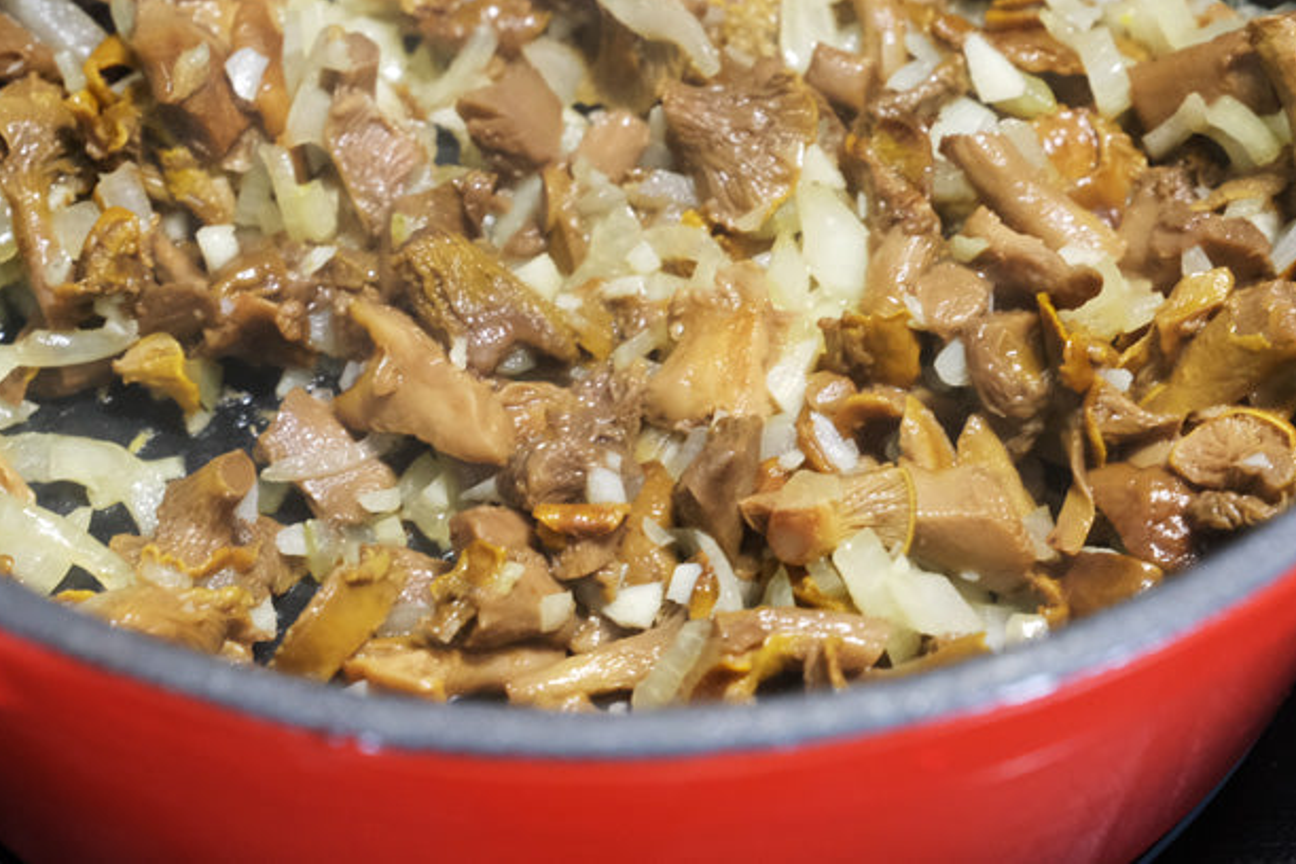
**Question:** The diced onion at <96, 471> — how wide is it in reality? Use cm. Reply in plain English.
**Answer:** The estimated width of the diced onion at <96, 471> is 0.7 cm.

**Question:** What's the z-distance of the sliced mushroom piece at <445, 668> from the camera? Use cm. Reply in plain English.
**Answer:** In camera coordinates, the sliced mushroom piece at <445, 668> has a depth of 24.7 cm.

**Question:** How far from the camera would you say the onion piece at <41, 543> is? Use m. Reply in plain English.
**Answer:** In camera coordinates, the onion piece at <41, 543> has a depth of 0.254 m.

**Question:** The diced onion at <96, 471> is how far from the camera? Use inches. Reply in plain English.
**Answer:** The estimated depth of the diced onion at <96, 471> from the camera is 10.6 in.

